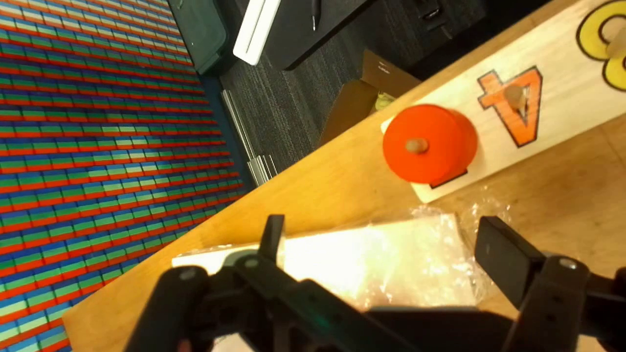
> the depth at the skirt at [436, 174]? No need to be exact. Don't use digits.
not visible
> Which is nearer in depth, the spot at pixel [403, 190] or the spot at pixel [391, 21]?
the spot at pixel [403, 190]
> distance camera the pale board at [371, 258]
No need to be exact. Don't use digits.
two hundred seventeen millimetres
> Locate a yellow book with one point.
not in view
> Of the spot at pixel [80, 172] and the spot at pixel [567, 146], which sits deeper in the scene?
the spot at pixel [80, 172]
